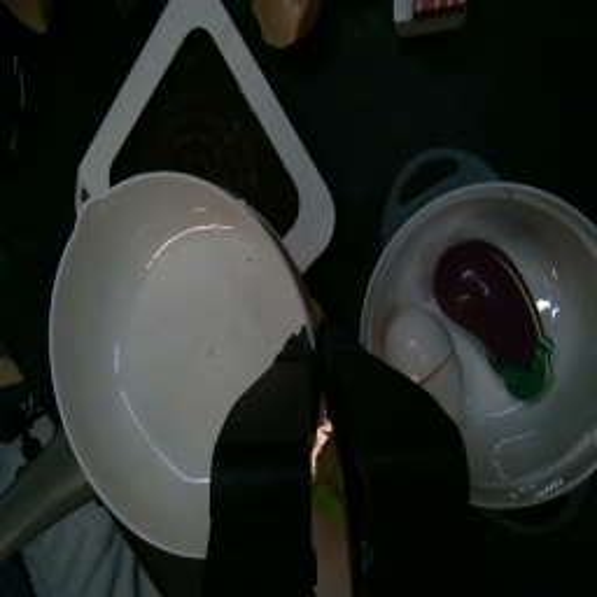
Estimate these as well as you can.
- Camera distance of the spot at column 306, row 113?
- approx. 22.4 cm
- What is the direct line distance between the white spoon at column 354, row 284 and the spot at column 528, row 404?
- not found
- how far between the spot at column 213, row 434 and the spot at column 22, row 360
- approx. 30.5 cm
